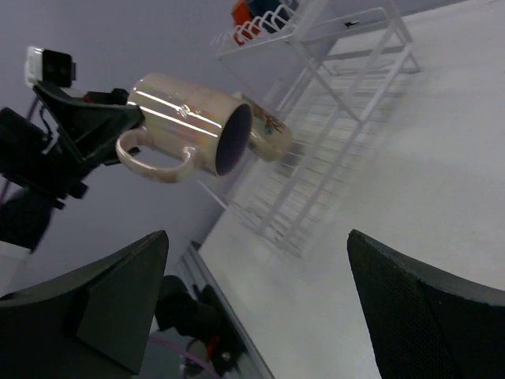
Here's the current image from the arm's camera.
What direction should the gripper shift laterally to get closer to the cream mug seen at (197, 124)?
Left
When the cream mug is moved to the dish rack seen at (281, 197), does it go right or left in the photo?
Right
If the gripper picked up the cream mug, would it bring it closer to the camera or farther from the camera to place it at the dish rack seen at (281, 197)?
Farther
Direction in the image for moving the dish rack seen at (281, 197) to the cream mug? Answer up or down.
Up
